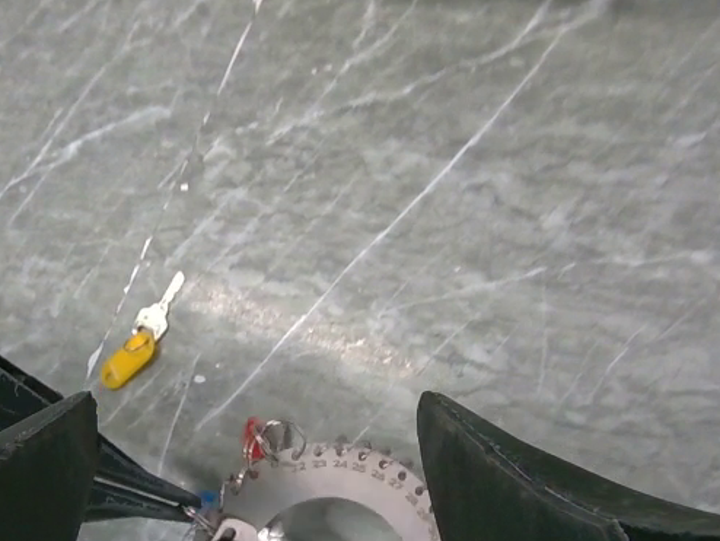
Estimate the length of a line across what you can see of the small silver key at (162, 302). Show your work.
Real span: about 4.6 cm
Opposite edges: (147, 330), (179, 271)
Span in the image = sqrt((179 - 147)^2 + (330 - 271)^2) = 67 px
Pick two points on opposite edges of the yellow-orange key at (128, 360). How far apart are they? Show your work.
Real span: about 5.0 cm
Opposite edges: (104, 384), (154, 335)
Span in the image = sqrt((154 - 104)^2 + (384 - 335)^2) = 70 px
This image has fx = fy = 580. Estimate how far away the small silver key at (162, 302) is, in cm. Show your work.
Distance from the camera = focal length * real span / span in the image = 580 * 4.6 / 67 = 39.8 cm
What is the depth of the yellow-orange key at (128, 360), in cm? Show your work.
Distance from the camera = focal length * real span / span in the image = 580 * 5.0 / 70 = 41.4 cm
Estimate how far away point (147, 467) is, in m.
0.370
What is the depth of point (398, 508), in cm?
29.5
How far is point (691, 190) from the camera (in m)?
0.295
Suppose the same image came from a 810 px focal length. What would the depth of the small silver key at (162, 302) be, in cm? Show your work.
Distance from the camera = focal length * real span / span in the image = 810 * 4.6 / 67 = 55.6 cm
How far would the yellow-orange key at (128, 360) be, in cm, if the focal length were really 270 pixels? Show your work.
Distance from the camera = focal length * real span / span in the image = 270 * 5.0 / 70 = 19.3 cm
